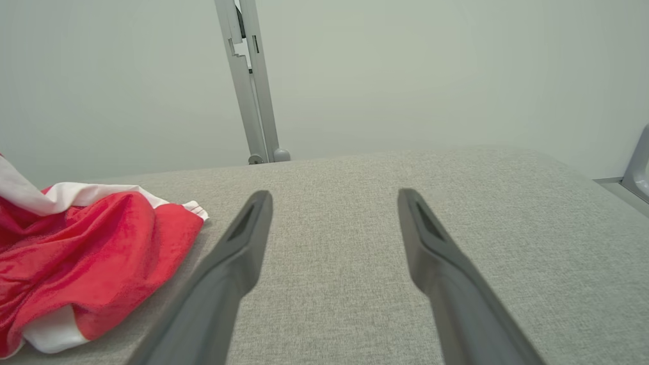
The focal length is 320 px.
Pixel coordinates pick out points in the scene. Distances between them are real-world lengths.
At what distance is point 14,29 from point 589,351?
38.90 inches

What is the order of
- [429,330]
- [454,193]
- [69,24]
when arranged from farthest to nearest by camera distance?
[69,24] → [454,193] → [429,330]

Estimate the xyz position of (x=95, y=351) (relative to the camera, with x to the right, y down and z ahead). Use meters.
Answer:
(-0.153, 0.113, 0.208)

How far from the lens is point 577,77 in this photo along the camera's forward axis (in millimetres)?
705

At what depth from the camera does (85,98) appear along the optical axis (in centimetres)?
68.6

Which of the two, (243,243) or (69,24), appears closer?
(243,243)

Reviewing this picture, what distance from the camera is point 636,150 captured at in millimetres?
795

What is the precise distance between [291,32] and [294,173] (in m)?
0.385

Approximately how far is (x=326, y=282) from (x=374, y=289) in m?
0.036

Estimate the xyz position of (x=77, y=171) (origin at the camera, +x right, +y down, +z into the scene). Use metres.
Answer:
(-0.617, -0.028, 0.774)

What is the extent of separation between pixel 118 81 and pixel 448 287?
31.63 inches

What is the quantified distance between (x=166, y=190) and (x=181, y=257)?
17.1 centimetres

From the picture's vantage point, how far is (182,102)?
70.2cm

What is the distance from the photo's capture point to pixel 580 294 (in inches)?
8.67

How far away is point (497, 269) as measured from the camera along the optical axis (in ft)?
0.800

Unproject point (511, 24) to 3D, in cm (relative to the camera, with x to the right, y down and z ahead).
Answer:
(39.4, -33.3, 64.6)

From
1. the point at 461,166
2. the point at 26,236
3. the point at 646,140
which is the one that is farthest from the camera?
the point at 646,140

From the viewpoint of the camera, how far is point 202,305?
2.67 inches

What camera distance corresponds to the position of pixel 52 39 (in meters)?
0.621

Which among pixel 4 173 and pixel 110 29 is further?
pixel 110 29

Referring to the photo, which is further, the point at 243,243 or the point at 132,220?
the point at 132,220

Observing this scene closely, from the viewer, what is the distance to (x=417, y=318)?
8.42 inches

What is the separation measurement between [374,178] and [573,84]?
2.157 ft
